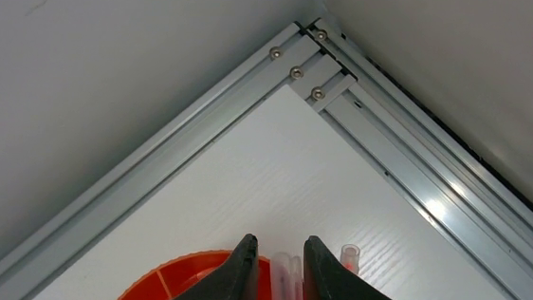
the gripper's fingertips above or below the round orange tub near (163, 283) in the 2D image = above
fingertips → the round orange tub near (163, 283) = 94 mm
